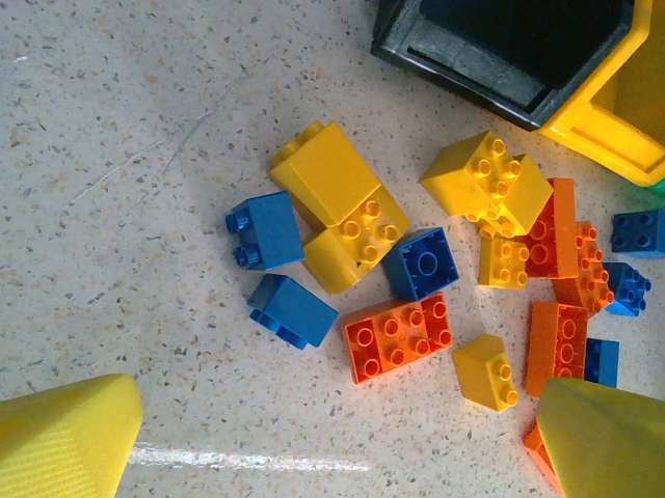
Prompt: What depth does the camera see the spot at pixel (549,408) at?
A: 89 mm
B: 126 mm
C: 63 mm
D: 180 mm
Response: A

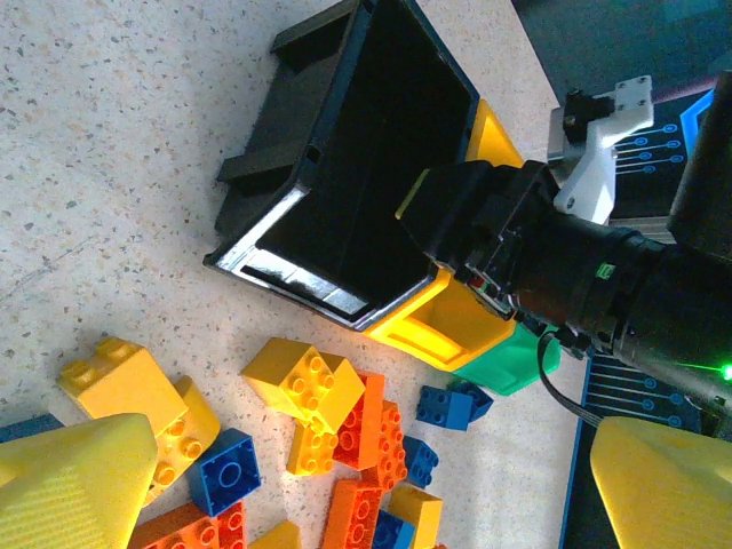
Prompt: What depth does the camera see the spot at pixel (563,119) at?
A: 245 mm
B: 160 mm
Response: A

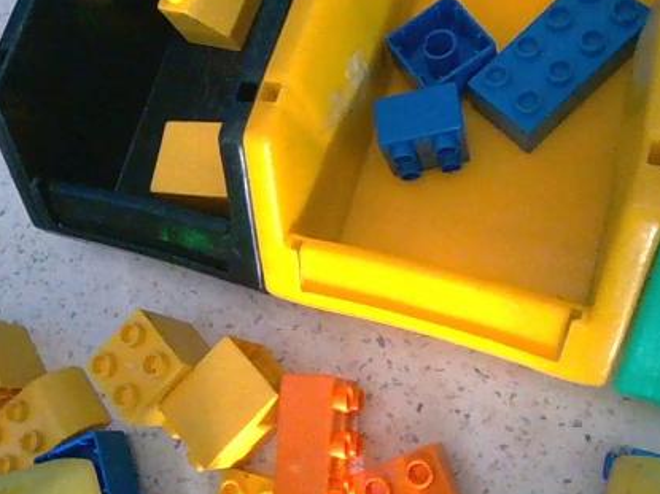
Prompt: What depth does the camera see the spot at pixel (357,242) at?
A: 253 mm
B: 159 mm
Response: A

